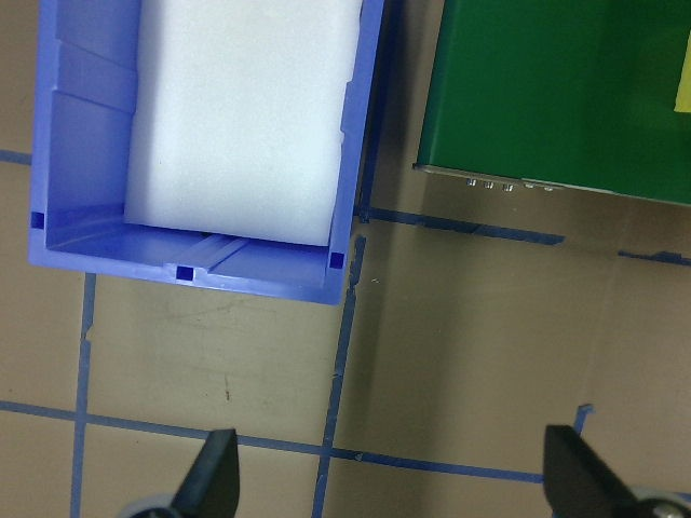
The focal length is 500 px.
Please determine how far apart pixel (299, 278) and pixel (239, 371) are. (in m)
roughly 0.183 metres
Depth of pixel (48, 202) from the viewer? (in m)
roughly 0.319 metres
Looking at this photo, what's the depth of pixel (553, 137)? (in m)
roughly 0.370 metres
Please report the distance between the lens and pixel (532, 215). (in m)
roughly 0.448 metres
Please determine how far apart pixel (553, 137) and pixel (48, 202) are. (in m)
roughly 0.352 metres
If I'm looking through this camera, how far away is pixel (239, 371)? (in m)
roughly 0.479 metres
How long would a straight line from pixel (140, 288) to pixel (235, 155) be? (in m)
roughly 0.160 metres
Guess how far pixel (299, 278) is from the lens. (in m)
roughly 0.340 metres
